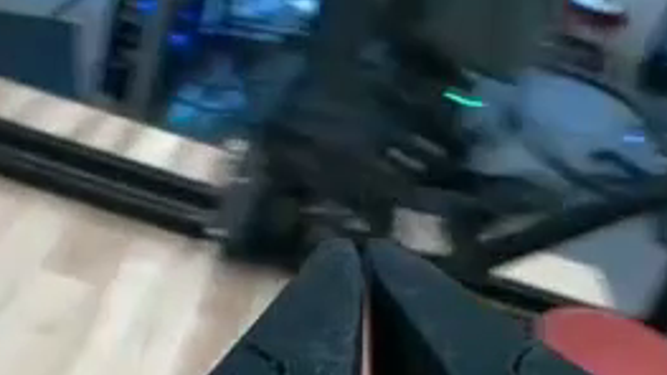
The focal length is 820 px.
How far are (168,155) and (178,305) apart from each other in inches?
9.96

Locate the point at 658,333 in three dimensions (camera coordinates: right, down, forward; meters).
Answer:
(0.298, 0.133, 0.782)

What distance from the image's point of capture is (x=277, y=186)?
76.4 cm

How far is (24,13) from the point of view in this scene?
3445mm

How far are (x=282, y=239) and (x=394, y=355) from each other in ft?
2.288

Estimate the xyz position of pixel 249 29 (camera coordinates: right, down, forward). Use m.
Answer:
(-0.341, -0.642, 3.278)

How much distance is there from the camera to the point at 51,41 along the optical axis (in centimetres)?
329.7

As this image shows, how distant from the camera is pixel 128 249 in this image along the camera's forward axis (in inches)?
29.44

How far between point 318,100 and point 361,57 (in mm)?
54

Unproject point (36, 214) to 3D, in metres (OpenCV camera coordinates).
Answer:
(-0.276, 0.025, 0.752)

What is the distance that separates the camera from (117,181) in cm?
82.5

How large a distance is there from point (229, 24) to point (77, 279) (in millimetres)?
2689

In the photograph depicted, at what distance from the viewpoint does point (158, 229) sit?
0.791 meters

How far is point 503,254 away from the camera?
30.97 inches

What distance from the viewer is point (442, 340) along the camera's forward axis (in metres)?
0.077

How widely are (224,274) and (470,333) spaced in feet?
2.281

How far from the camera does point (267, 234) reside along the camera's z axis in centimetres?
78.1

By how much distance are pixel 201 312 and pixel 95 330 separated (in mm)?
96
